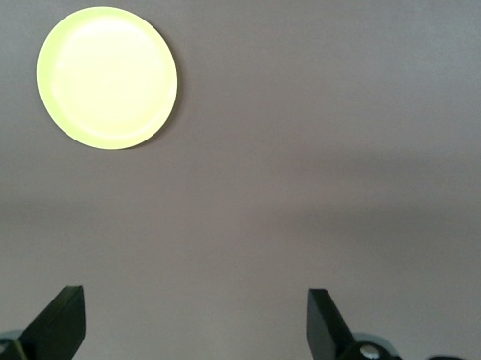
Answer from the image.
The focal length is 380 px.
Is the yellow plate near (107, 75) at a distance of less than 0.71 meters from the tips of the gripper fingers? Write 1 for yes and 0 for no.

1

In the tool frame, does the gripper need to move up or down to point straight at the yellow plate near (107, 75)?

up

